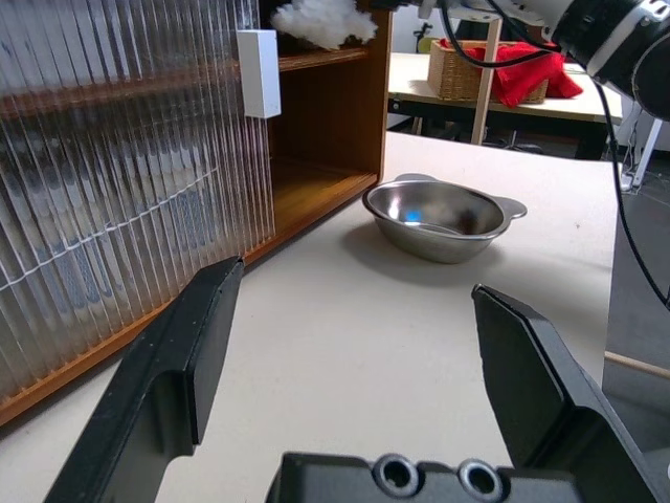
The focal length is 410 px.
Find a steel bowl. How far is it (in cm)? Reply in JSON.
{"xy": [438, 220], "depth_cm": 43.4}
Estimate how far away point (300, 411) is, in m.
0.23
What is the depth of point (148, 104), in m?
0.24
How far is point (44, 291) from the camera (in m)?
0.22
